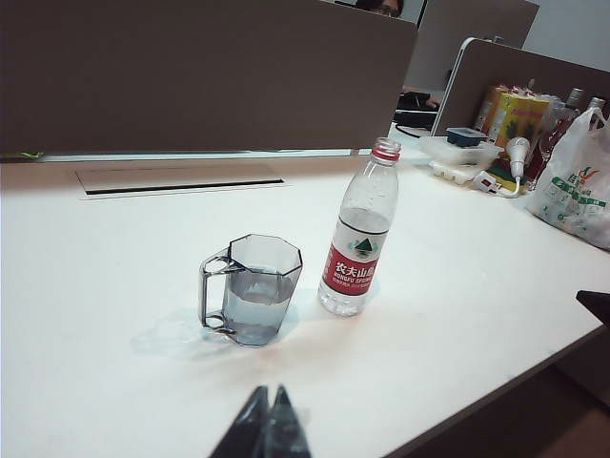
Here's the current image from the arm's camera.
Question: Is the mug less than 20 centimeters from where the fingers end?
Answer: No.

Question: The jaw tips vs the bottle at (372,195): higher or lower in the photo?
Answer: Lower.

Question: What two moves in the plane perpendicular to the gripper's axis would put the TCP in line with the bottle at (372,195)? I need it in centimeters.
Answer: Right: 7.3 centimeters, down: 12.6 centimeters.

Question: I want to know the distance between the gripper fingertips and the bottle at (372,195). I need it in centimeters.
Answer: 41.7 centimeters.

